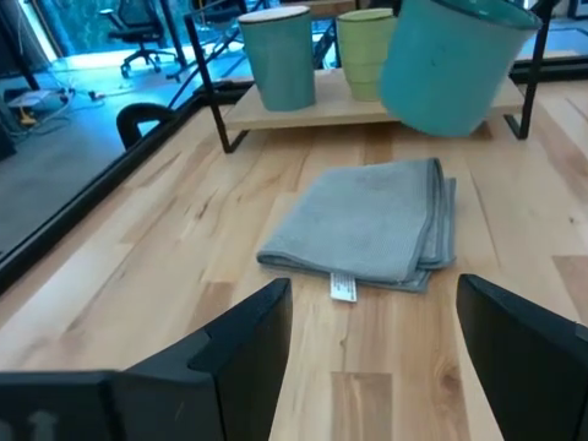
**Question:** I'm checking: point (99, 91) further than 1000 centimeters from the camera? Answer yes or no.
**Answer:** no

**Question:** How far does the camera sit from point (162, 344)? Give it in cm.
**Answer:** 31.0 centimeters

**Question:** Which sits closer to the camera, point (360, 85) or point (401, 347), in this frame?
**Answer:** point (401, 347)

**Question:** How far are point (162, 344) and point (327, 168) from each other? Give it in cm.
**Answer:** 28.4 centimeters

**Question:** Which one is less deep in the scene, point (327, 168) or point (488, 23)?
**Answer:** point (488, 23)

**Question:** I'd like the distance from the camera to point (192, 134). Give it in cm.
**Answer:** 66.6 centimeters

**Question:** Determine the distance from point (488, 23) to point (401, 347). Give it in cm.
**Answer:** 23.0 centimeters

**Question:** What distance is there between point (99, 91) and point (192, 134)? Give it in cm.
**Answer:** 422.1 centimeters

